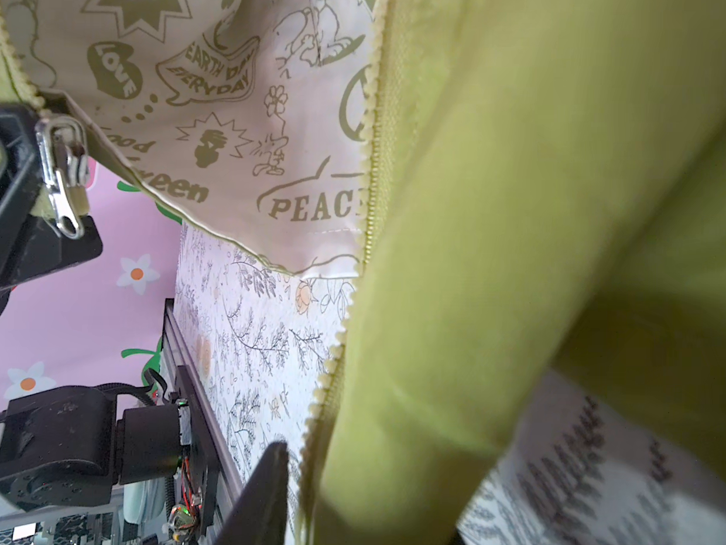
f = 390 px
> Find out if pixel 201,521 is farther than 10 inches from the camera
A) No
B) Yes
B) Yes
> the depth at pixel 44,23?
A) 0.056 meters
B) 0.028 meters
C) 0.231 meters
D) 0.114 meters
D) 0.114 meters
